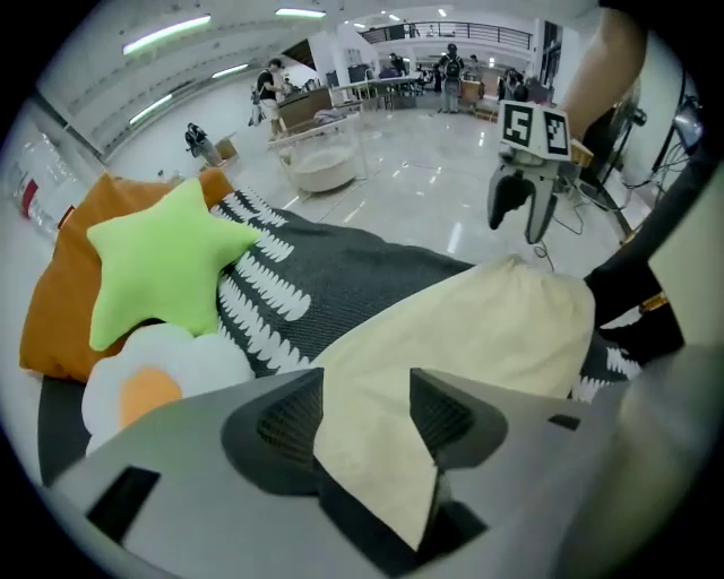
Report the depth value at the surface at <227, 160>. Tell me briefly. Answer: 286 cm or so.
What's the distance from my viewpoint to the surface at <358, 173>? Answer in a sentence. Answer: The depth is 116 cm.
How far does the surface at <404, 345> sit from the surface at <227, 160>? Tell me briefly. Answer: About 533 cm, straight-line.
